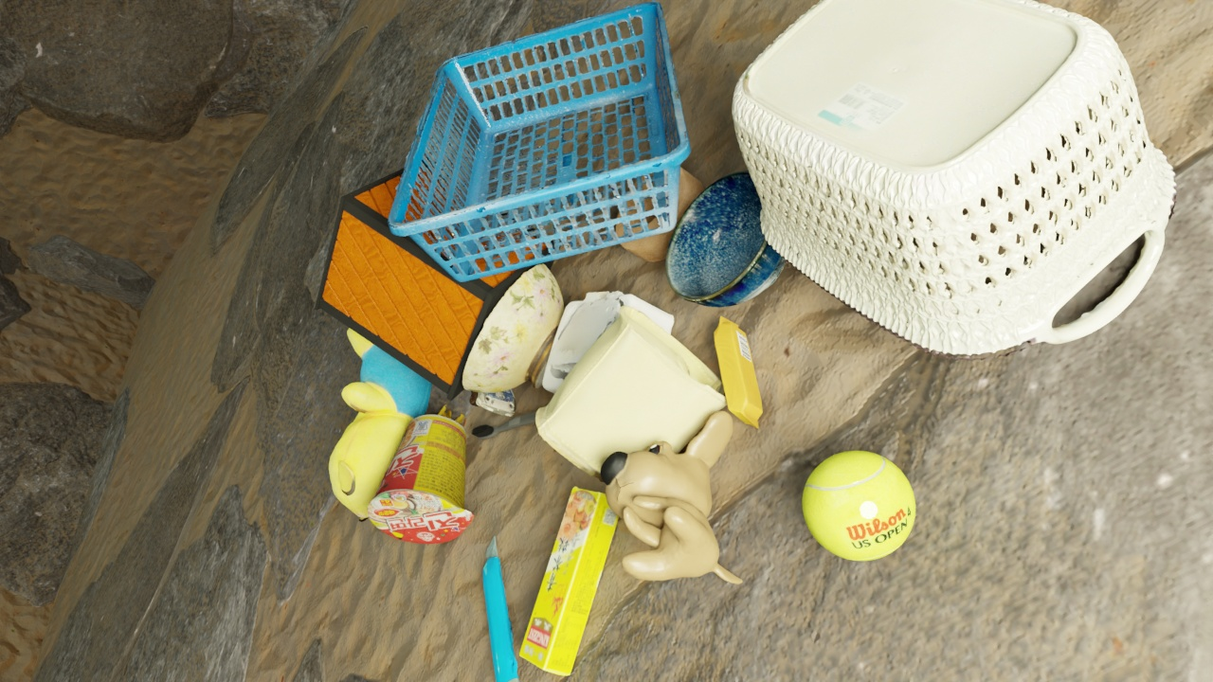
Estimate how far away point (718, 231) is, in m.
0.670
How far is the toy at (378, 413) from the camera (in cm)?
100.4
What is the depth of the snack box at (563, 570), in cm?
72.5
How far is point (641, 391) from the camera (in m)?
0.651
